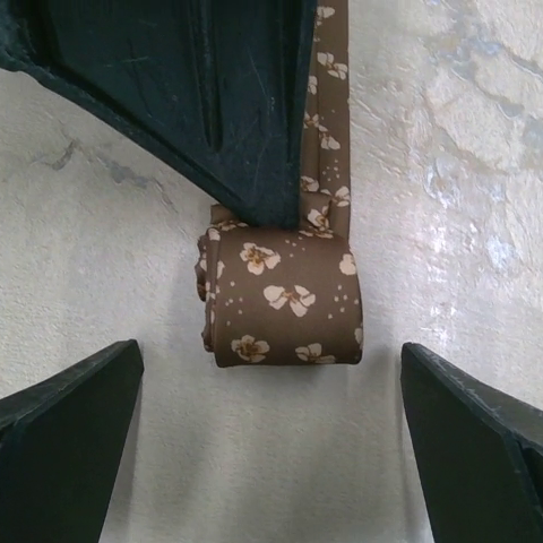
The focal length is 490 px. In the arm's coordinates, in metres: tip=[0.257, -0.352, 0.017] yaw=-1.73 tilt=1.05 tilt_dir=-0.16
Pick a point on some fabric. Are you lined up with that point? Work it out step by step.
Fabric: pixel (277, 282)
Where the gripper would land if lowered straight down: (268, 354)
Error right in the picture ≈ 0.002 m
Error up in the picture ≈ 0.017 m
Picture right, in the arm's axes = (cos(yaw), sin(yaw)) = (cos(-1.73), sin(-1.73)) = (-0.159, -0.987)
Picture up, in the arm's axes = (-sin(yaw), cos(yaw)) = (0.987, -0.159)
Move = error right * picture right + error up * picture up = 0.002 * (-0.159, -0.987) + 0.017 * (0.987, -0.159) = (0.016, -0.005) m
Target = tip + move = (0.257, -0.352) + (0.016, -0.005) = (0.273, -0.357) m
Length of the move = sqrt(0.016^2 + (-0.005)^2) = 0.017 m
Lined up (within 0.02 m)? 0.017 < 0.02, so yes
